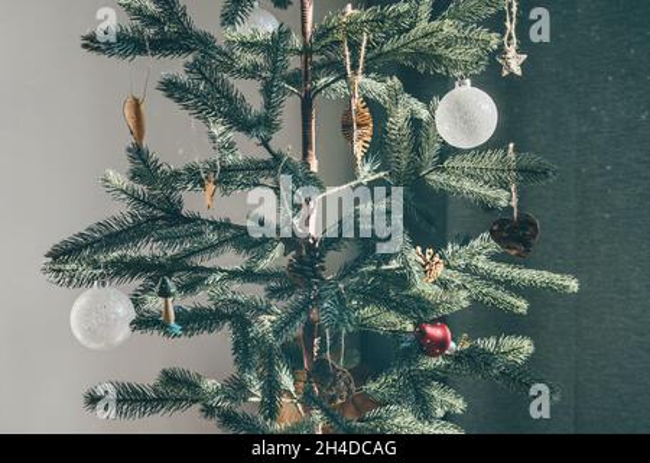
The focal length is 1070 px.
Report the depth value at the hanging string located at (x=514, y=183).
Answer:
Around 40.4 in.
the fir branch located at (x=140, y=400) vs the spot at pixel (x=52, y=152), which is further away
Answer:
The spot at pixel (x=52, y=152), by depth.
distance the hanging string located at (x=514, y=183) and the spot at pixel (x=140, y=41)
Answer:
I'd say 14.9 in.
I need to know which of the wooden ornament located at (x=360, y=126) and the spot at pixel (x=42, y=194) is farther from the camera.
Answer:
The spot at pixel (x=42, y=194), it's more distant.
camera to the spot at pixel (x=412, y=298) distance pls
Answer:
The spot at pixel (x=412, y=298) sits about 40.2 in away.
